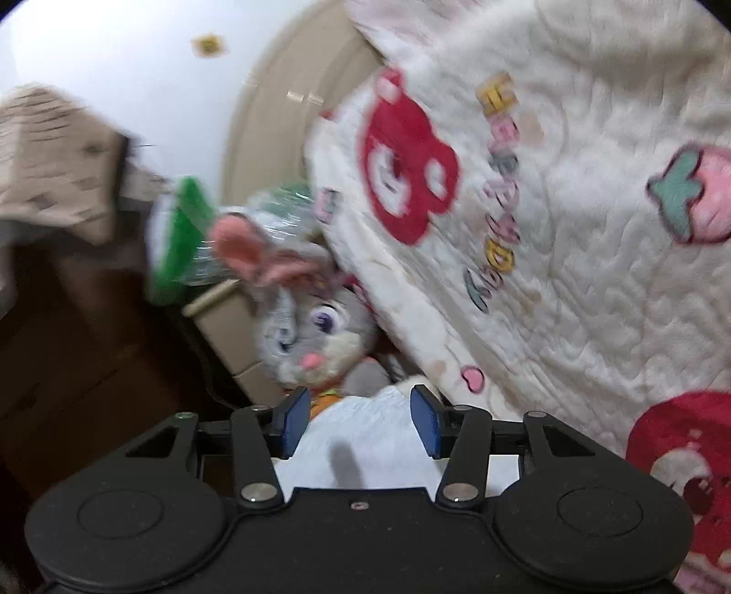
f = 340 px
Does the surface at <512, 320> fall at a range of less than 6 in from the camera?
no
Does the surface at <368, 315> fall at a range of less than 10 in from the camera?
no
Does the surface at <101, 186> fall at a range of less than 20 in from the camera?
yes
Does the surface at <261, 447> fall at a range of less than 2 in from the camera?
no
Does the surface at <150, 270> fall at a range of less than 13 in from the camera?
no
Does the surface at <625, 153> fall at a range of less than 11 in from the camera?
yes
